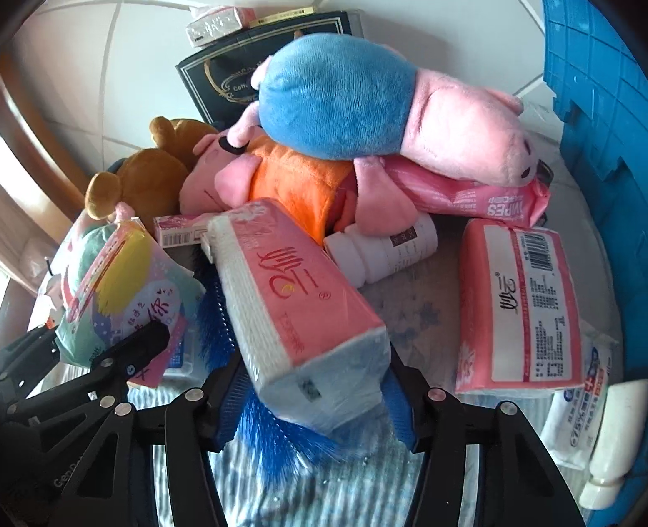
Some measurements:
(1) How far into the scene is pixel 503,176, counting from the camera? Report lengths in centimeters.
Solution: ~10.1 centimeters
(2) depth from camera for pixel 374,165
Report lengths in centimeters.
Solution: ~15.8 centimeters
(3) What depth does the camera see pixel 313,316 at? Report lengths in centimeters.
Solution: ~9.2 centimeters
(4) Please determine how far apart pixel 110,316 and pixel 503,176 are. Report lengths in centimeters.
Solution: ~20.4 centimeters
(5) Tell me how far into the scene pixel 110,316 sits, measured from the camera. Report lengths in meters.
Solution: ~0.089 meters
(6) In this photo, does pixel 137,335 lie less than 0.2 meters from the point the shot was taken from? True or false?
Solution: true
